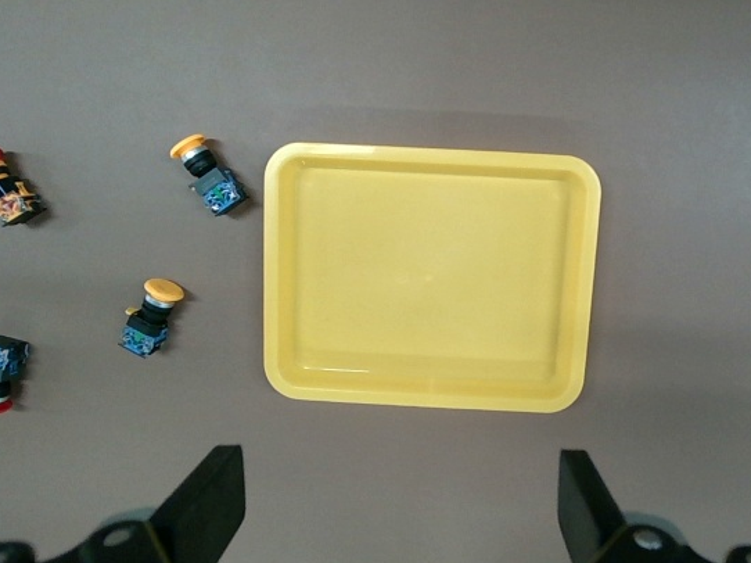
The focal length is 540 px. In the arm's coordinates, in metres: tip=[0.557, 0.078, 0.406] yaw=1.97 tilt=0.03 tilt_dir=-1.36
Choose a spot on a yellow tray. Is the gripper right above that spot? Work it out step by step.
Yellow tray: pixel (431, 278)
Spot straight below the gripper: (440, 280)
Gap right in the picture ≈ -0.009 m
Gap up in the picture ≈ 0.004 m
Picture right, in the arm's axes = (cos(yaw), sin(yaw)) = (cos(1.97), sin(1.97)) = (-0.389, 0.921)
Picture up, in the arm's axes = (-sin(yaw), cos(yaw)) = (-0.921, -0.389)
Move = gap right · picture right + gap up · picture up = -0.009 · (-0.389, 0.921) + 0.004 · (-0.921, -0.389) = (0.000, -0.010) m
Goal = tip + move = (0.557, 0.078) + (0.000, -0.010) = (0.557, 0.068) m
Length of the move = √(0.000² + (-0.010)²) = 0.010 m
Lined up (within 0.02 m)? 0.010 < 0.02, so yes
